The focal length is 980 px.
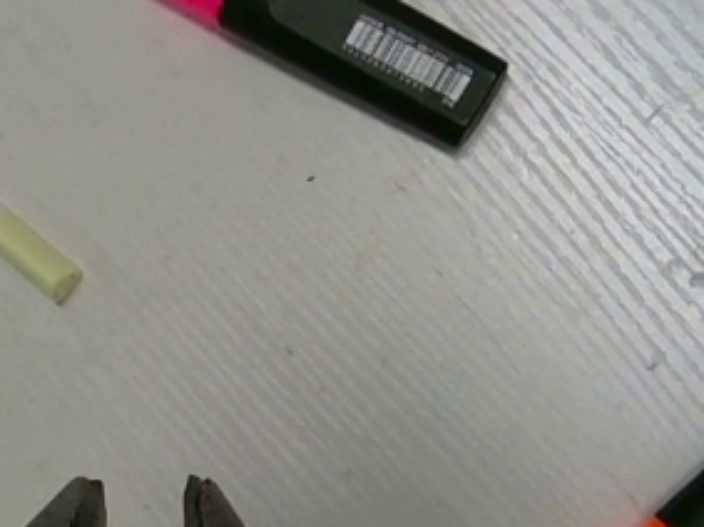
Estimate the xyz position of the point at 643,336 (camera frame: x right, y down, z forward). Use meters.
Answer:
(0.070, 0.019, 0.251)

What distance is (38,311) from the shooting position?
0.931 feet

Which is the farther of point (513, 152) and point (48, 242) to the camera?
point (48, 242)

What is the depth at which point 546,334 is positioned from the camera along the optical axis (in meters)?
0.26

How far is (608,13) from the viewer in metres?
0.26

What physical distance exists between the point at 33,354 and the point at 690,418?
0.590ft

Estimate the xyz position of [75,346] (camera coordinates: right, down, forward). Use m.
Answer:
(-0.081, 0.024, 0.280)

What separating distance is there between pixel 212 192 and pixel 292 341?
0.158ft

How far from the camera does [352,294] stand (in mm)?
266

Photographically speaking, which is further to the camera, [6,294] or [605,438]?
[6,294]

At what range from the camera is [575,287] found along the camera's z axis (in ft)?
0.84

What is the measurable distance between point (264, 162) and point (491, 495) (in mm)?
108

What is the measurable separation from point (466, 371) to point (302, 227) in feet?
0.19

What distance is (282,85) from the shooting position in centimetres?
27.6

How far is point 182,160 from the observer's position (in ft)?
0.92

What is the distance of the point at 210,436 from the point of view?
0.27m

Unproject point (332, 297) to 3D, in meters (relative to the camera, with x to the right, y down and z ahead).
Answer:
(-0.006, 0.009, 0.267)

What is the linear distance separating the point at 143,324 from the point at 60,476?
2.07 inches

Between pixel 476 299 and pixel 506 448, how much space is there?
0.128 ft

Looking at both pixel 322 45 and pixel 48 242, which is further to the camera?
pixel 48 242

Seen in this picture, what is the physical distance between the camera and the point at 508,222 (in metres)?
0.26
